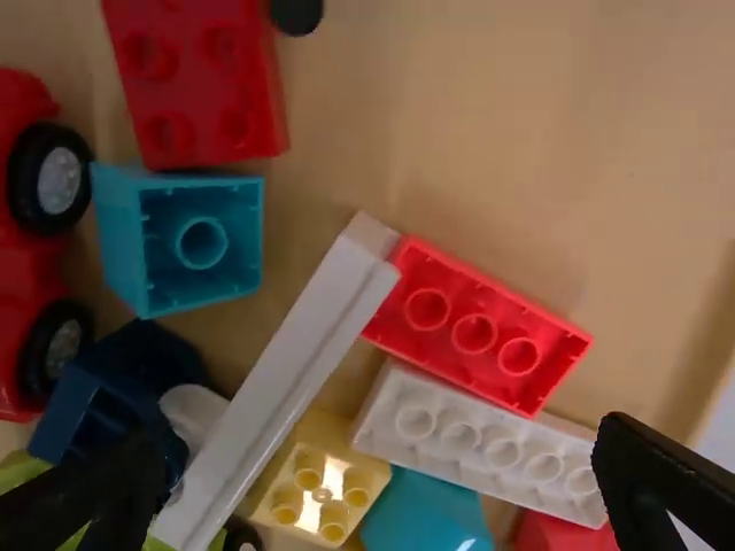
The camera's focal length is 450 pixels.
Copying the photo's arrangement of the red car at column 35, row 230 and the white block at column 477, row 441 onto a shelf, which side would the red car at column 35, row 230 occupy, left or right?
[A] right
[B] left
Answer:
[B] left
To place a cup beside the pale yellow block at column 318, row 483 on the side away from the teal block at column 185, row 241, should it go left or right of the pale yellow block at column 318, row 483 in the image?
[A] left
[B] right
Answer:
[B] right
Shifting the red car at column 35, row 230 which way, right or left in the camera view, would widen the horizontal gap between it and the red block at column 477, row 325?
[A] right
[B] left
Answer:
[B] left
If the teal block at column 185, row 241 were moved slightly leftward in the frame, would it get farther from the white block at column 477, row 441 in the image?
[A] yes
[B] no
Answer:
[A] yes
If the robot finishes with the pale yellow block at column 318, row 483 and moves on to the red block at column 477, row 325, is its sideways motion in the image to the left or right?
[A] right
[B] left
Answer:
[A] right
